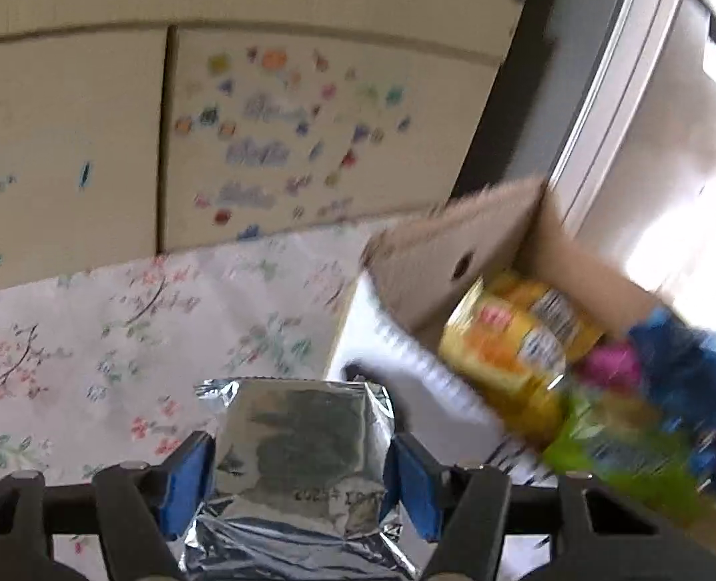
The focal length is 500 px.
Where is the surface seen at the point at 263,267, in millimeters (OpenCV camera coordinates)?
(-61, -15, 318)

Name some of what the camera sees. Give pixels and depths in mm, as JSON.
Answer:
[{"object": "open cardboard box", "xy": [450, 251], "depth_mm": 252}, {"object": "silver foil snack packet", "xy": [303, 451], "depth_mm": 125}, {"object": "cream cabinet", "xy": [310, 145], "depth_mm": 319}, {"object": "floral tablecloth", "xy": [10, 358], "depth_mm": 211}]

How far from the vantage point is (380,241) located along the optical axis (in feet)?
0.652

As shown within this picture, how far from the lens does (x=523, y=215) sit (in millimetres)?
314

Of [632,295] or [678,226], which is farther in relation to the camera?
[678,226]

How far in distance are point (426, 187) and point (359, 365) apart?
0.797 feet

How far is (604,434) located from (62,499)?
189 millimetres

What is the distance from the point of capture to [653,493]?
15.1cm

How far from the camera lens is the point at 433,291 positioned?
0.863 ft

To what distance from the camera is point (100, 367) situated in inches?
8.84

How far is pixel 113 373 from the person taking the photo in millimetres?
224

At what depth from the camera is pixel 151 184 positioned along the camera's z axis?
0.876 feet

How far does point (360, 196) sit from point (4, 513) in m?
0.339

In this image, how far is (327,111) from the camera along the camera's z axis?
0.309 meters

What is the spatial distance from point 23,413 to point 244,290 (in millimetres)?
149

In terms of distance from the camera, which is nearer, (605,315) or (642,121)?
(605,315)

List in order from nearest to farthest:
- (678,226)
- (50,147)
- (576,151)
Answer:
1. (50,147)
2. (576,151)
3. (678,226)

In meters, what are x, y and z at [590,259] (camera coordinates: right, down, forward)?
(0.161, -0.023, 0.316)
